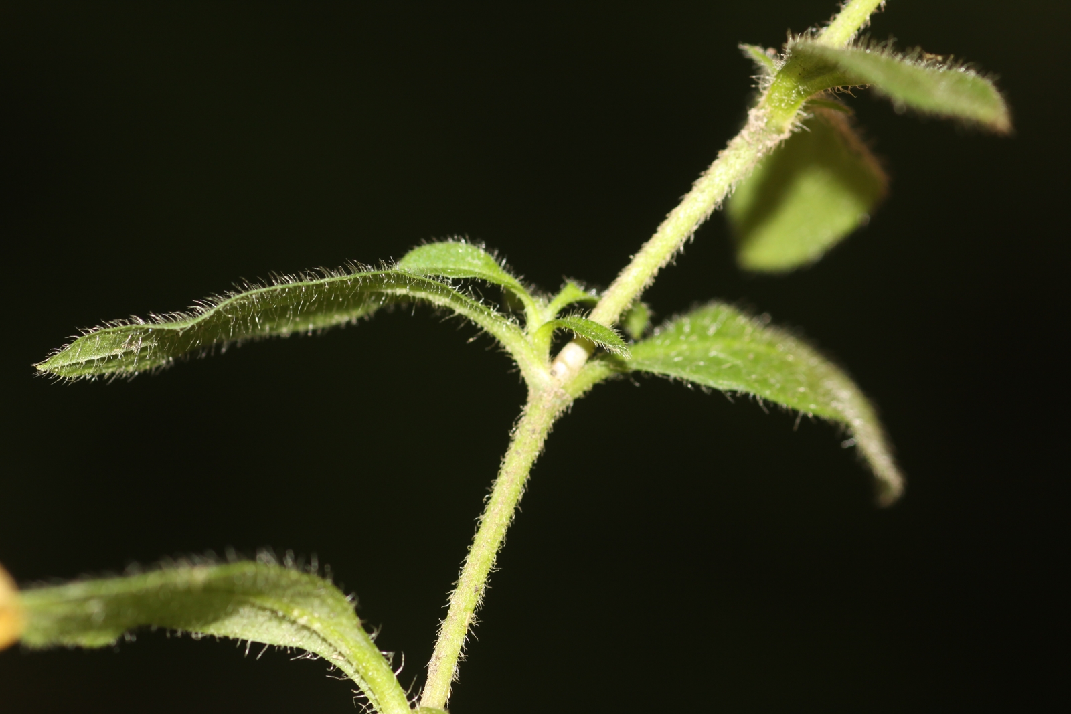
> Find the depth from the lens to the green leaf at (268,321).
It's about 7.4 cm away.
